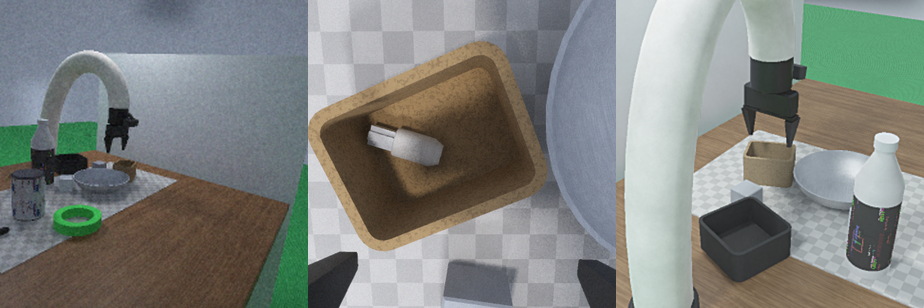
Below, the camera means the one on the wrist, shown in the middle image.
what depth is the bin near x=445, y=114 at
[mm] roughly 195 millimetres
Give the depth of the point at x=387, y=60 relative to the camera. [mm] roughly 194 millimetres
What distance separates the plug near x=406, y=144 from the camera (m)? roughly 0.187 metres
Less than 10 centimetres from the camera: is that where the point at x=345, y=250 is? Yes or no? no
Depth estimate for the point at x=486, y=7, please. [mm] roughly 187 millimetres
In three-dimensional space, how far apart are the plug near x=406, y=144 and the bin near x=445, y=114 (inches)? roughly 1.2 inches
